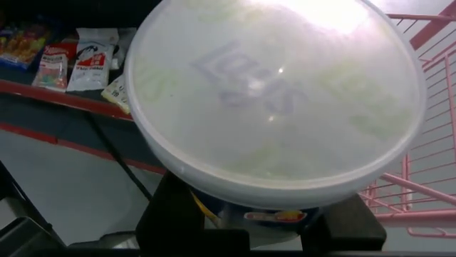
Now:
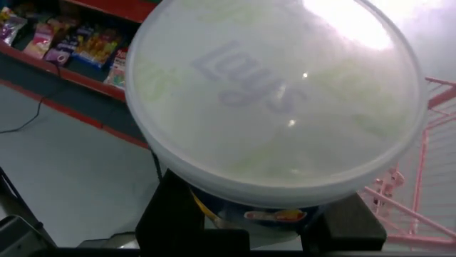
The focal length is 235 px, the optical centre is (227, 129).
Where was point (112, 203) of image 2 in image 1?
[75, 225]
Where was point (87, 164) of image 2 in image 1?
[44, 185]
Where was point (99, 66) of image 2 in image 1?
[24, 67]
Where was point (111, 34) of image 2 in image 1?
[38, 30]
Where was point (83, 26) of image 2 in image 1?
[7, 26]
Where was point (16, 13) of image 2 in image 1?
out of view
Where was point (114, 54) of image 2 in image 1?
[42, 51]
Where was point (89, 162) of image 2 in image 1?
[46, 183]
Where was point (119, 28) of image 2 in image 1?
[47, 22]
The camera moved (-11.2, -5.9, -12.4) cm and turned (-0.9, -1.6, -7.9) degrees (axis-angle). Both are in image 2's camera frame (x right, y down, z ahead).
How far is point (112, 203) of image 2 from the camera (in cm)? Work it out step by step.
Match in image 1: (75, 225)
Lens distortion: small
Without the rotation = (75, 225) rotated by (0.9, 1.6, 7.9) degrees = (74, 198)
Shift in x = 74 − 112 = -38 px
Pixels from centre = 74 − 227 = -153 px
Depth = (focal length × move right − pixels from centre × move ahead) / shift = (235 × (-11.2) − (-153) × (-12.4)) / (-38) = (-2632 − 1897.2) / (-38) = -4529.2 / (-38) = 119.2 cm
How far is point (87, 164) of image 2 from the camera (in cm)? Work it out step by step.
Match in image 1: (44, 185)
Lens distortion: small
Without the rotation = (44, 185) rotated by (0.9, 1.6, 7.9) degrees = (49, 155)
Shift in x = 49 − 87 = -38 px
Pixels from centre = 49 − 227 = -178 px
Depth = (focal length × move right − pixels from centre × move ahead) / shift = (235 × (-11.2) − (-178) × (-12.4)) / (-38) = (-2632 − 2207.2) / (-38) = -4839.2 / (-38) = 127.3 cm
